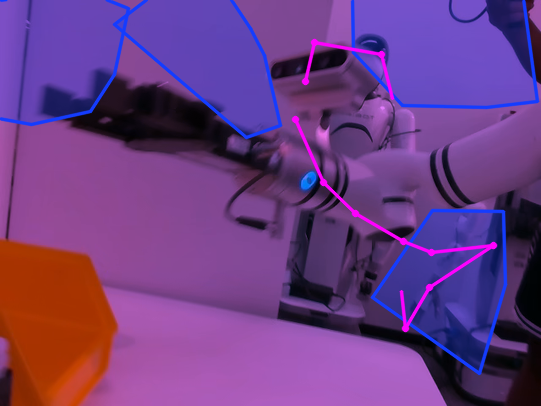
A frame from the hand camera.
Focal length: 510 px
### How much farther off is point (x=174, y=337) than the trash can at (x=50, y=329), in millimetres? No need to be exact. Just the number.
161

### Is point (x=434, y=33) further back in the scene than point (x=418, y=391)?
Yes.

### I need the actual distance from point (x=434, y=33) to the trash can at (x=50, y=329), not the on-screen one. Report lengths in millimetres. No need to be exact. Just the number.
2534

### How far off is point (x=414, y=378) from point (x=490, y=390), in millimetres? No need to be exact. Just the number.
2022

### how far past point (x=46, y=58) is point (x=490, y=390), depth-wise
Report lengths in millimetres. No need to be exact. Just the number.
1631

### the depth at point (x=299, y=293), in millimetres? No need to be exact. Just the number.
2491

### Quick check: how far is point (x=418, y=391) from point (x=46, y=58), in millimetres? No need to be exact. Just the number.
630

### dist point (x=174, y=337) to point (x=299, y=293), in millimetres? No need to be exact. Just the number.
1922

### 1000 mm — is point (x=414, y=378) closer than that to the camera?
Yes.

